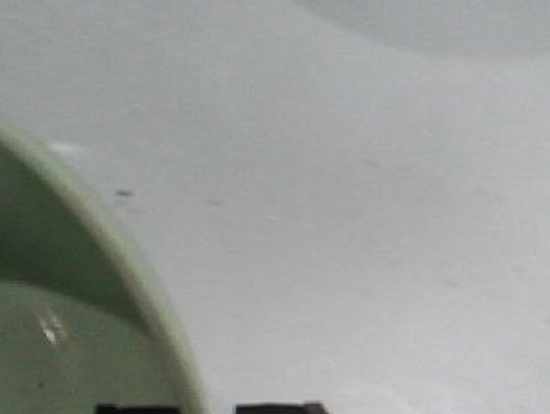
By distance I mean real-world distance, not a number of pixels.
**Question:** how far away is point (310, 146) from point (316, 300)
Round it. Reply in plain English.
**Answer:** I get 4 centimetres.

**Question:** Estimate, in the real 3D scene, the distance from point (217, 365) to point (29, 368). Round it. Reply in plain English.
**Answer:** Around 5 centimetres, point to point.

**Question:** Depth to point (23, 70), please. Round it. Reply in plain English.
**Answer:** Looks like 20 centimetres.

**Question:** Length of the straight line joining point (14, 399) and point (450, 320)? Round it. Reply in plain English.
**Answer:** Close to 10 centimetres.

